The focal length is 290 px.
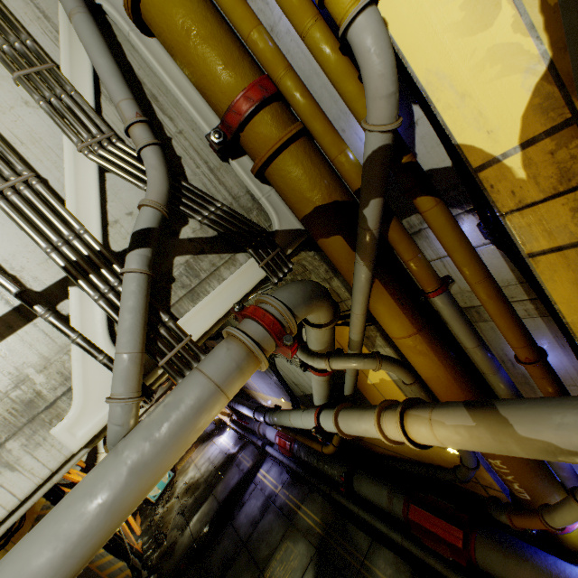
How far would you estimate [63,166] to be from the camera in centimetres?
304

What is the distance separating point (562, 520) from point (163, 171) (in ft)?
22.3

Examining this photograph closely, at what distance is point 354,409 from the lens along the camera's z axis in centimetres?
515

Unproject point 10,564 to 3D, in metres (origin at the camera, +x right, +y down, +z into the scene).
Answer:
(-1.94, 1.92, 2.02)

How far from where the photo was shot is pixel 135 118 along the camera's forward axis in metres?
3.07

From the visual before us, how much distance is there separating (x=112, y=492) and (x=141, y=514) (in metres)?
19.4

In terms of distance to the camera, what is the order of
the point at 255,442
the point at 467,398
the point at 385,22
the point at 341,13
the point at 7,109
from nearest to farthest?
the point at 341,13 → the point at 385,22 → the point at 7,109 → the point at 467,398 → the point at 255,442

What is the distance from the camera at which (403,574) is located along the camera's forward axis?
255 inches

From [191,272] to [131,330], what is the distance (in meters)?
1.01

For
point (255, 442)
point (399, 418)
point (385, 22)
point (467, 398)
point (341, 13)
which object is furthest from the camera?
point (255, 442)

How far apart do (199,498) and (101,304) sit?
1543 cm

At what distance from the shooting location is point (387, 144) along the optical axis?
2.43 m

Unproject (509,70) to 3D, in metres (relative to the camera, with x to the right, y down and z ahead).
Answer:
(1.50, -1.48, 1.96)

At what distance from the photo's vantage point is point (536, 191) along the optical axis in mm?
2291

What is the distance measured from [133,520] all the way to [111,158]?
63.7ft

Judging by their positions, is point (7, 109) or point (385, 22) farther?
point (7, 109)

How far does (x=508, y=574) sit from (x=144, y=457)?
21.6 ft

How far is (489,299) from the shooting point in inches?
126

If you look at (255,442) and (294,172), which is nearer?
(294,172)

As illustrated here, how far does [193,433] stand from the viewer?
2.66 meters

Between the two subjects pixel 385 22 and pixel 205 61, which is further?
pixel 205 61

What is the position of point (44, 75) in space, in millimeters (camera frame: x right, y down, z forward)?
(-2519, -2203, 2980)

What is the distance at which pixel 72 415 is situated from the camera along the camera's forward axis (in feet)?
8.57
